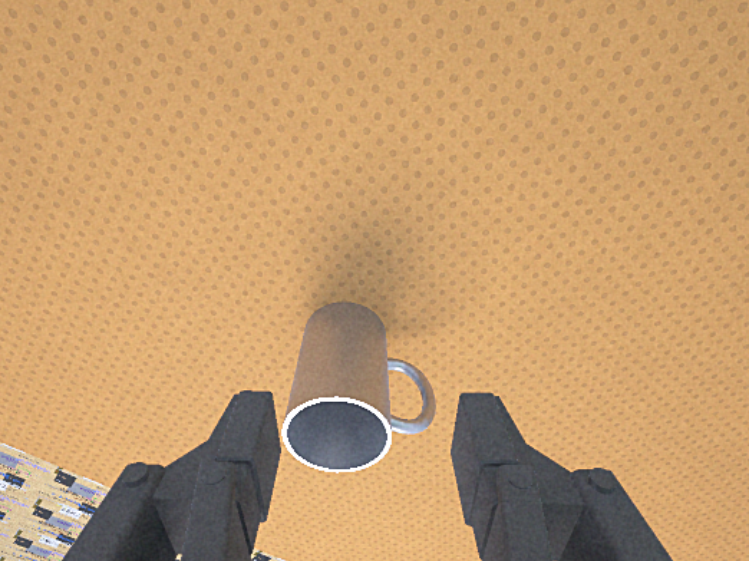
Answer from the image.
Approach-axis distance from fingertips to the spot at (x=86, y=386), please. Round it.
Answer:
22 centimeters
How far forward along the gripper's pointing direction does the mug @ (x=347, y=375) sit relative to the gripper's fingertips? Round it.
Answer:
13 centimeters
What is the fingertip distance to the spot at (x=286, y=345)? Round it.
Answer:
27 centimeters
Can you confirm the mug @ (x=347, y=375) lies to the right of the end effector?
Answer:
no
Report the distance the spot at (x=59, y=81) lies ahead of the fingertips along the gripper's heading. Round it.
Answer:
22 centimeters
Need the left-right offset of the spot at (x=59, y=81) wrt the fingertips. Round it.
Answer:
left by 19 centimeters
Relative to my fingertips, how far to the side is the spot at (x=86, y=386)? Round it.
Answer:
left by 26 centimeters
